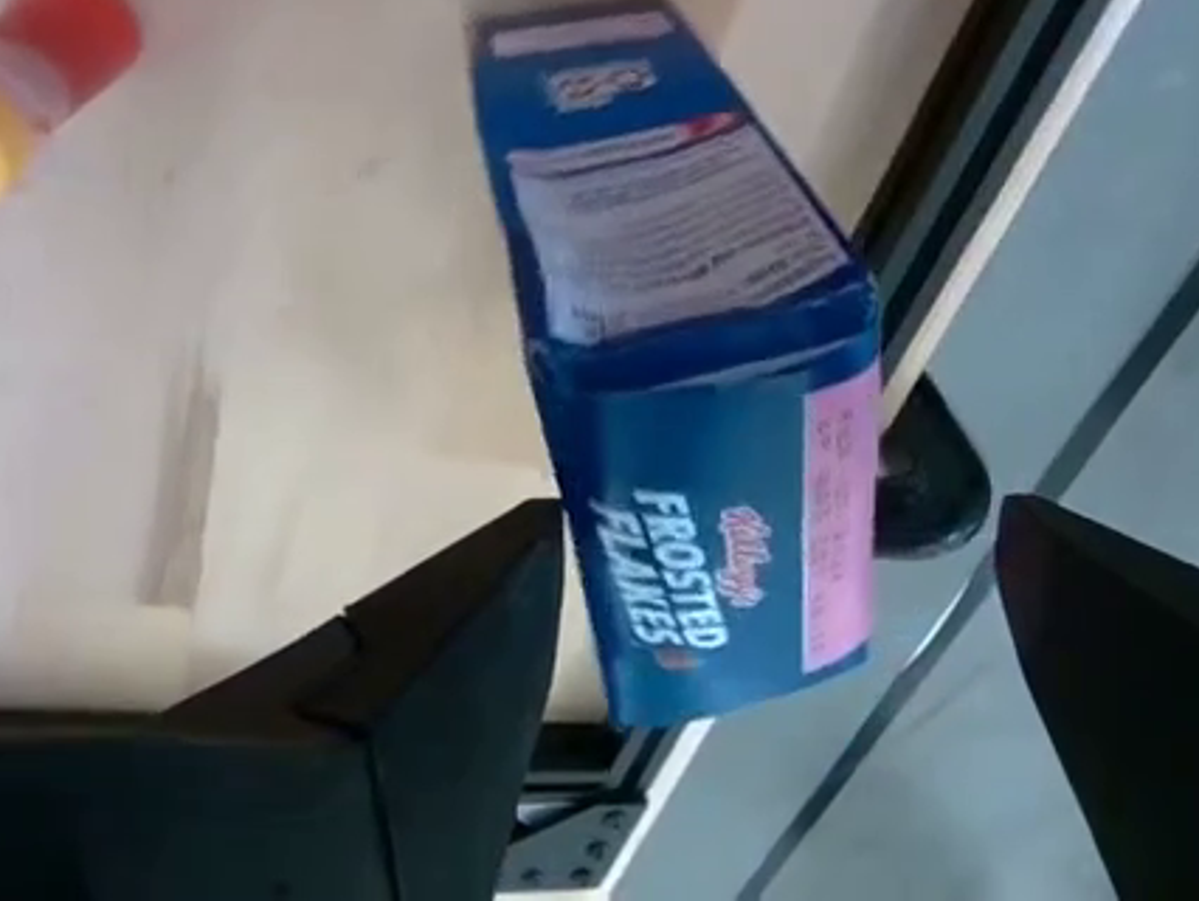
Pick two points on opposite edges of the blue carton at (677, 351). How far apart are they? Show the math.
Actual span ~ 4.0 cm
Edges: (530, 382), (880, 310)
Apparent span = sqrt((880 - 530)**2 + (382 - 310)**2) = 357 px
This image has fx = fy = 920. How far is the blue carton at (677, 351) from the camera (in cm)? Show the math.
Distance from the camera = focal length * actual span / apparent span = 920 * 4.0 / 357 = 10.3 cm
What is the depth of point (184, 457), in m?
0.232
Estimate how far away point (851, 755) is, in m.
2.063
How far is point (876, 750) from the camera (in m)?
2.074
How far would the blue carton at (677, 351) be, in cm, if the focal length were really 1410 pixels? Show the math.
Distance from the camera = focal length * actual span / apparent span = 1410 * 4.0 / 357 = 15.8 cm
